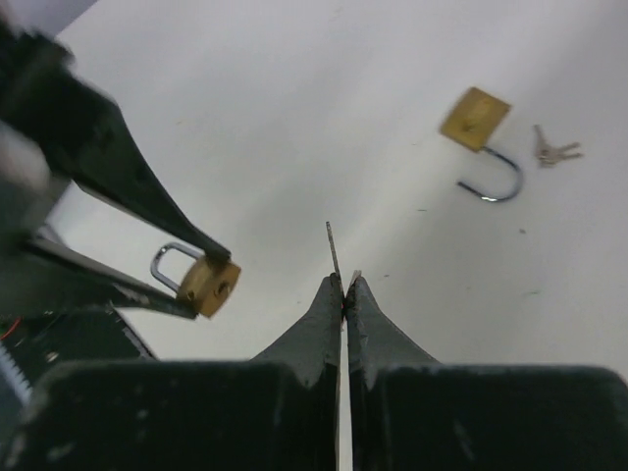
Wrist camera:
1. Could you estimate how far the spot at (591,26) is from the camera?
~47.5 centimetres
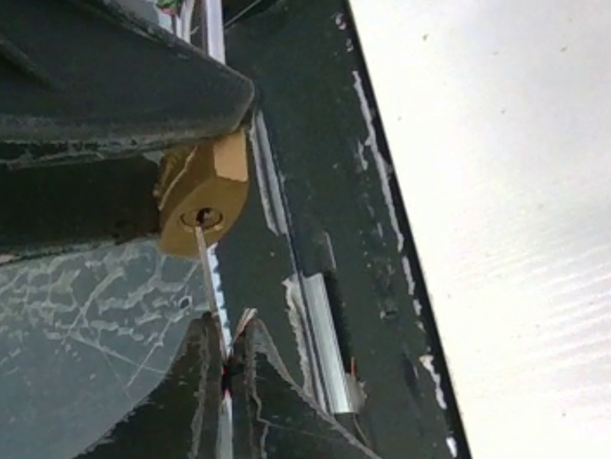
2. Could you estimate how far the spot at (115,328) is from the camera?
~47.1 centimetres
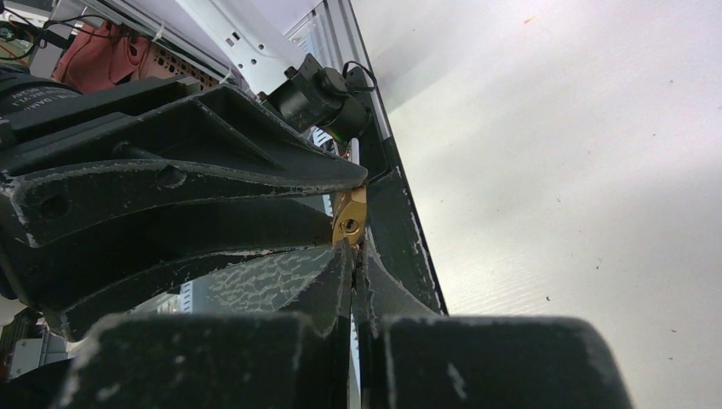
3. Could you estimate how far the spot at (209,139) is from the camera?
~15.8 centimetres
